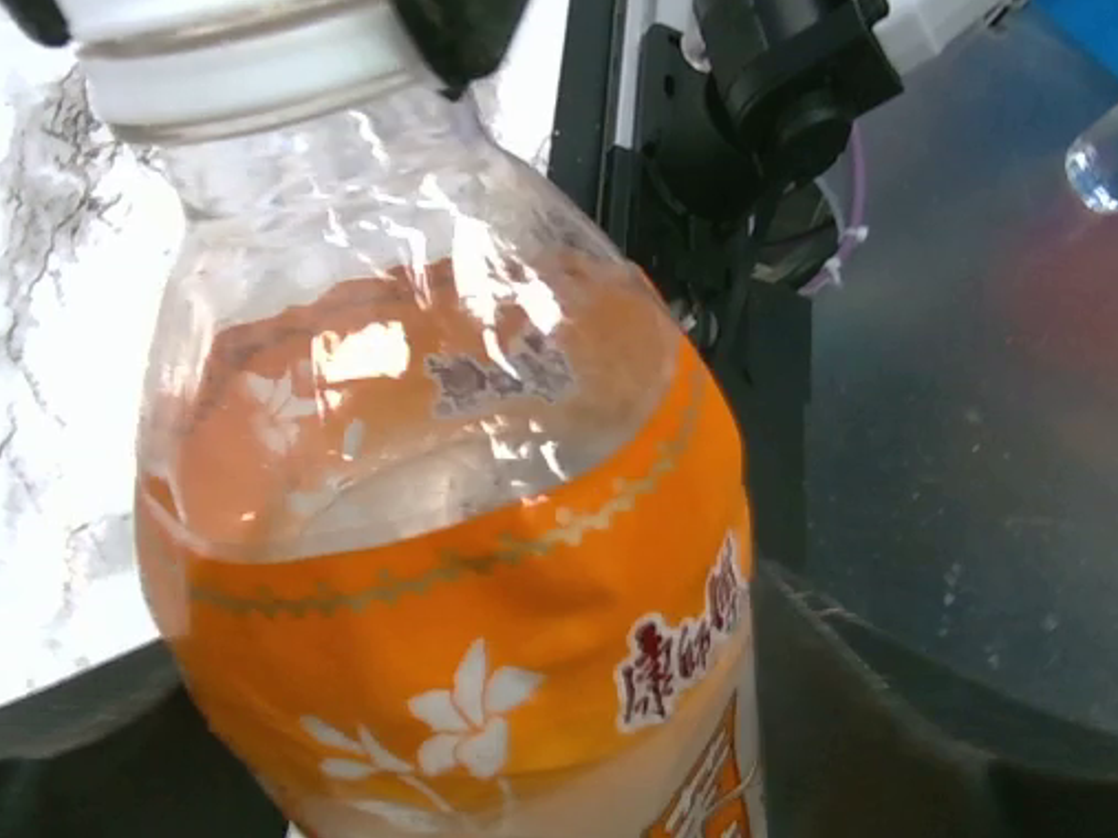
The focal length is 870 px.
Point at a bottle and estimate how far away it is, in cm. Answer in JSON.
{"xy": [444, 523], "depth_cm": 6.0}
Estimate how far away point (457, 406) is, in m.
0.061
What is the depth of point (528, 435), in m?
0.062
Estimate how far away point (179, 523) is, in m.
0.063
